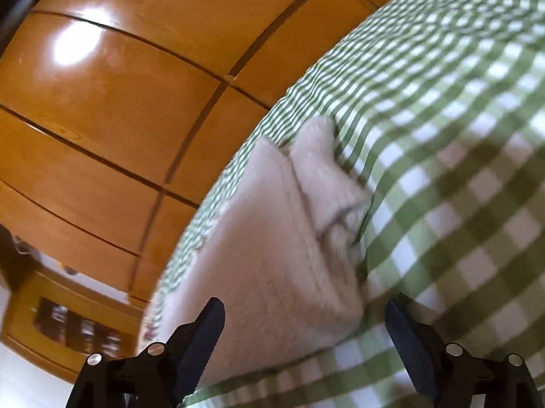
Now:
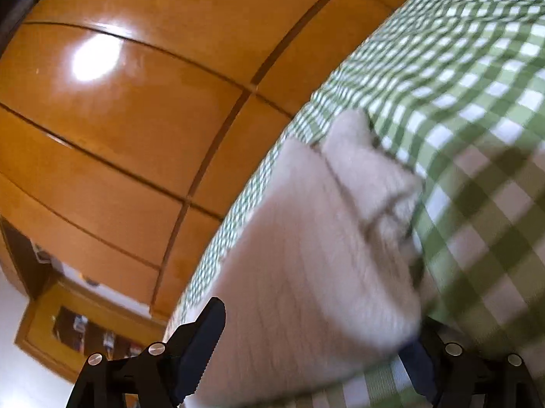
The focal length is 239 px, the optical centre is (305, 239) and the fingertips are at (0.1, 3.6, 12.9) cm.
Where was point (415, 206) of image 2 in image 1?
[364, 216]
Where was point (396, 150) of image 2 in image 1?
[355, 160]
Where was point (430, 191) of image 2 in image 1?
[378, 203]
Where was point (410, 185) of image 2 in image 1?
[358, 200]
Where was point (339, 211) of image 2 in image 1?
[299, 220]
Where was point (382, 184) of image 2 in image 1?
[335, 200]
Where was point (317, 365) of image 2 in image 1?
[280, 349]
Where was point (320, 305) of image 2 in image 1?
[282, 301]
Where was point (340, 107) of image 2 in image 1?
[312, 108]
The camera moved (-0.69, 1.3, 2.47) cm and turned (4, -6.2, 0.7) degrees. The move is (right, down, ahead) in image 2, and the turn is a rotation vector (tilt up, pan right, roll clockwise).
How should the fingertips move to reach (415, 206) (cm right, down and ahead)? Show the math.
Match in image 1: (364, 216)
Lens distortion: too large to triangulate
Depth by eye ≈ 11.8 cm
Right of the camera ≈ 5.9 cm
Down from the camera ≈ -1.8 cm
Offset = (right, down, depth) - fingertips = (5.9, -1.8, 11.8) - (0.1, 3.6, 12.9) = (5.8, -5.4, -1.1) cm
Is that point where the fingertips would close? no
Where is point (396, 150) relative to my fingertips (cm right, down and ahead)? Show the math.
Match in image 1: (355, 160)
Lens distortion: too large to triangulate
Depth by eye ≈ 15.0 cm
Right of the camera ≈ 6.4 cm
Down from the camera ≈ -6.2 cm
Offset = (right, down, depth) - fingertips = (6.4, -6.2, 15.0) - (0.1, 3.6, 12.9) = (6.3, -9.8, 2.1) cm
Is that point where the fingertips would close? no
